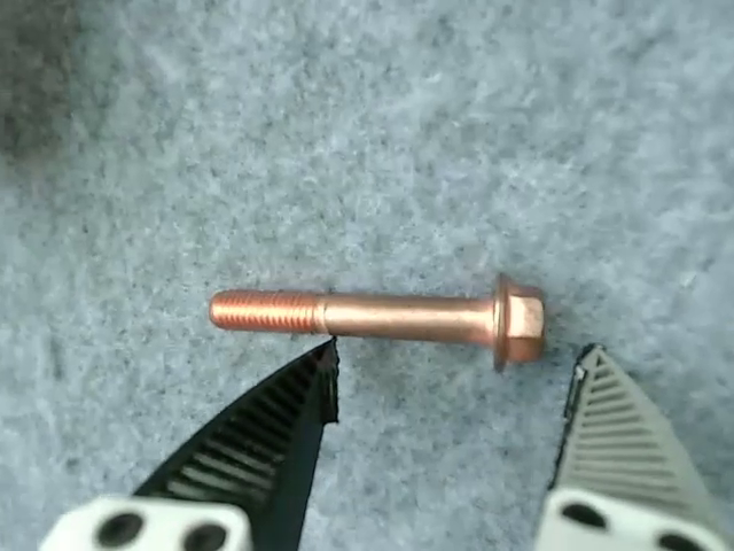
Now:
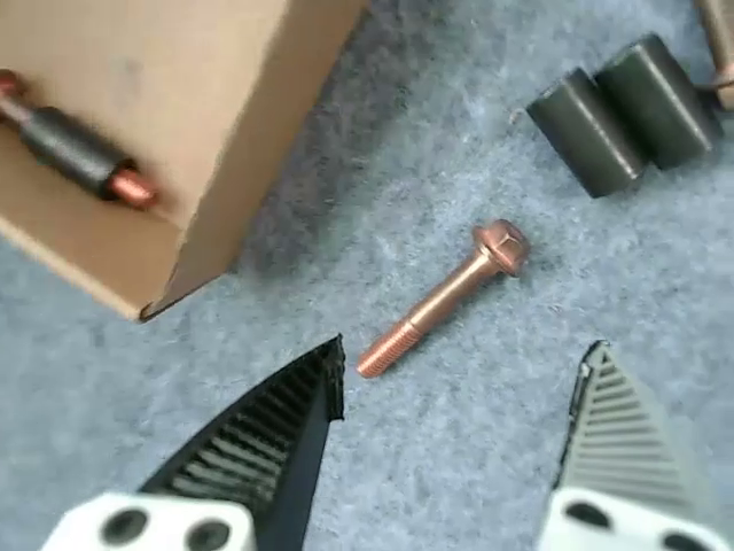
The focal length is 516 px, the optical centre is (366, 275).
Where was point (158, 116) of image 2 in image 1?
out of view
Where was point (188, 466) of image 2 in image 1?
on the gripper
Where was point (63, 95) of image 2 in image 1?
out of view
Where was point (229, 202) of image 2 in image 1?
out of view
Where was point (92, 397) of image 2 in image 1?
out of view
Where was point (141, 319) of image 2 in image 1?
out of view
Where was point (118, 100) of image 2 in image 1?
out of view
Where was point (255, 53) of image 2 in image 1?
out of view
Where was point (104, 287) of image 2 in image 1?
out of view
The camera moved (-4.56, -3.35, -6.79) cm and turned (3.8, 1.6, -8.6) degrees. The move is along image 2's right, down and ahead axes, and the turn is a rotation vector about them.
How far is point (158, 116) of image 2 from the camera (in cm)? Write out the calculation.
Match in image 1: out of view, so can't triangulate
Depth by eye ≈ 18.1 cm
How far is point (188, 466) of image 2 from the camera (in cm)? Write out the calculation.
Match in image 1: it moves with the camera, so can't triangulate
Depth by eye ≈ 8.7 cm
